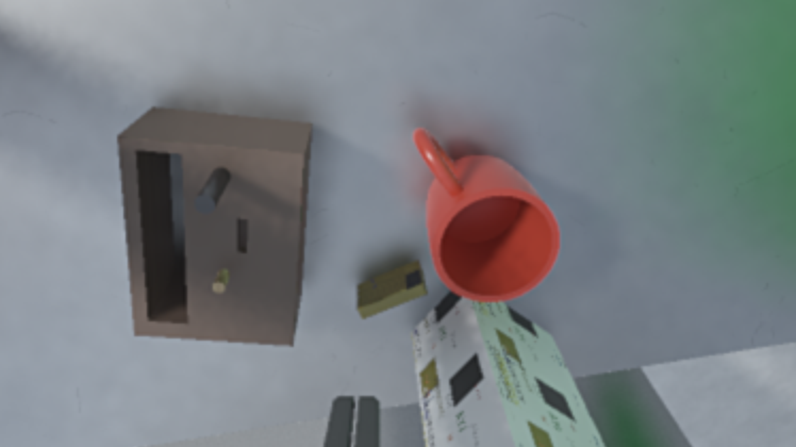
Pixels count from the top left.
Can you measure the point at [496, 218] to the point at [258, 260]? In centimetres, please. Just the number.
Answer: 17.4
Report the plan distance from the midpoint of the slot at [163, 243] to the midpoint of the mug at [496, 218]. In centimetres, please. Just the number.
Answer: 20.3
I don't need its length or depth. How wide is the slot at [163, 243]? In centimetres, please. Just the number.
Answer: 2.6
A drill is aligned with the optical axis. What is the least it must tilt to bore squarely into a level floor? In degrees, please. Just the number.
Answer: 25
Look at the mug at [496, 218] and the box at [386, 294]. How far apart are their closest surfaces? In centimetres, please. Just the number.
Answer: 2.3
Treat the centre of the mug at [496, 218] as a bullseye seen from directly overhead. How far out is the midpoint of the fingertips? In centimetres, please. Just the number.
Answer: 11.6
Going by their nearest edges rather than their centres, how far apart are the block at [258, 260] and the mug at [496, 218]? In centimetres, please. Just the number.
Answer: 6.4
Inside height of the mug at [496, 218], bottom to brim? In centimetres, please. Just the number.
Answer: 6.9
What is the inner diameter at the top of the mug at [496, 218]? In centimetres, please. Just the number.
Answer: 7.0
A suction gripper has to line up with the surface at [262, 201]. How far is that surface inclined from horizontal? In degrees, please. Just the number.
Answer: 0
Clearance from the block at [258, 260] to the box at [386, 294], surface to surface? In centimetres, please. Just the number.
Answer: 4.1
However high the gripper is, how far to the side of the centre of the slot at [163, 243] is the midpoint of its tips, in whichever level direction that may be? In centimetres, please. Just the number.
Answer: 14.4
